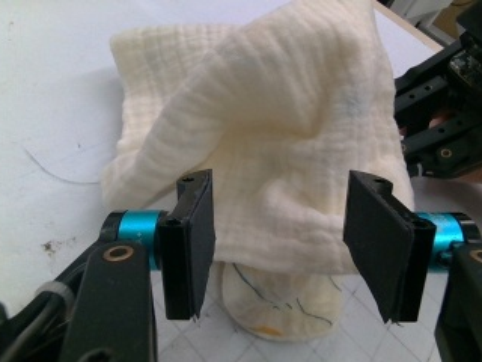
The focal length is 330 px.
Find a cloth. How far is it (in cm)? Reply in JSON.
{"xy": [202, 116], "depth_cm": 11.6}
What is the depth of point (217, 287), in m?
0.153
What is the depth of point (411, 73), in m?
0.220
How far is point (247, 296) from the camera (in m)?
0.149
